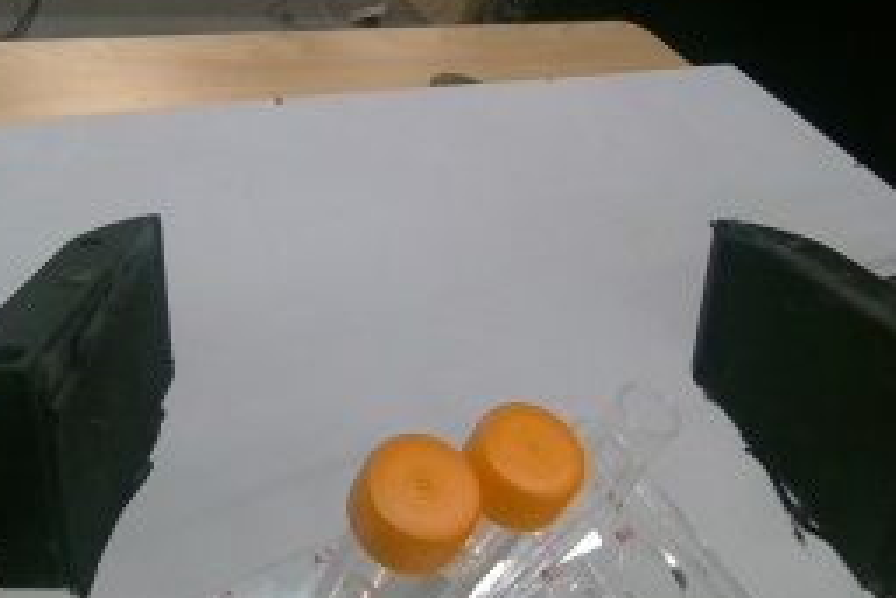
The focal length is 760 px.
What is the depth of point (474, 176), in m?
0.41
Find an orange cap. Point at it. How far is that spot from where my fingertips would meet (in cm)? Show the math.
Where the fingertips would meet: at (423, 269), depth ≈ 11.2 cm
Orange cap: at (414, 491), depth ≈ 12.5 cm
Ahead = object depth - fingertip depth = 12.5 - 11.2 = 1.3 cm
Right of the fingertips ≈ 0.0 cm
Down from the fingertips ≈ 3.7 cm
Straight-line distance = √(ahead² + right² + down²) = √(1.3² + 0.0² + 3.7²) = 3.9 cm
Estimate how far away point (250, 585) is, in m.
0.22
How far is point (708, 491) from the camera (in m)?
0.29
